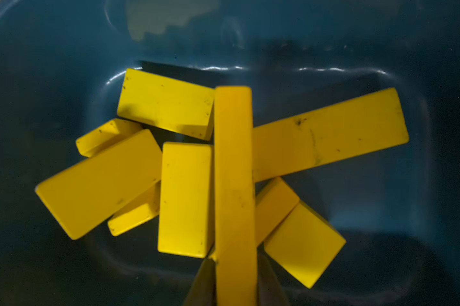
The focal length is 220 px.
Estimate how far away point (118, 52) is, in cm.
13.5
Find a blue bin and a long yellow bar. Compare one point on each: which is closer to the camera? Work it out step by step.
Blue bin: at (323, 34), depth ≈ 11.1 cm
Long yellow bar: at (235, 246), depth ≈ 7.8 cm
Comparison: 7.8 < 11.1
Closer to the camera: long yellow bar
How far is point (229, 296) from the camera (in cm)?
7.5
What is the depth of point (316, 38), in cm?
11.4
